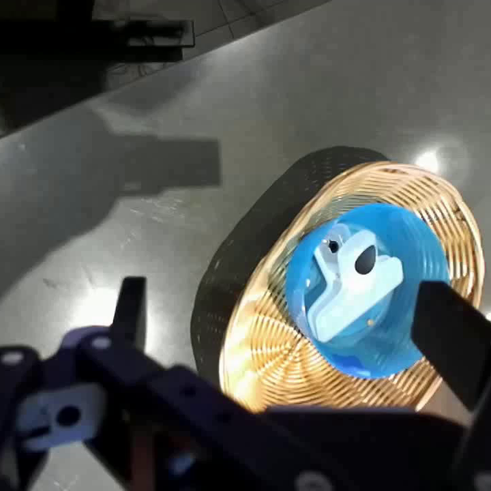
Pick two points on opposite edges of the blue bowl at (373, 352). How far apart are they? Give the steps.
Actual size ≈ 12.1 cm
Opposite edges: (334, 367), (392, 205)
Apparent size = sqrt((392 - 334)^2 + (367 - 205)^2) = 172 px
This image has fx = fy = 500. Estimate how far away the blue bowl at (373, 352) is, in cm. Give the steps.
Depth = focal length * actual size / apparent size = 500 * 12.1 / 172 = 35.2 cm
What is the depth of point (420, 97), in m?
0.402
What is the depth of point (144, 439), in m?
0.096
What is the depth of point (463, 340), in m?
0.132
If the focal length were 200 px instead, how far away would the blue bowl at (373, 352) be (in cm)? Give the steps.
Depth = focal length * actual size / apparent size = 200 * 12.1 / 172 = 14.1 cm
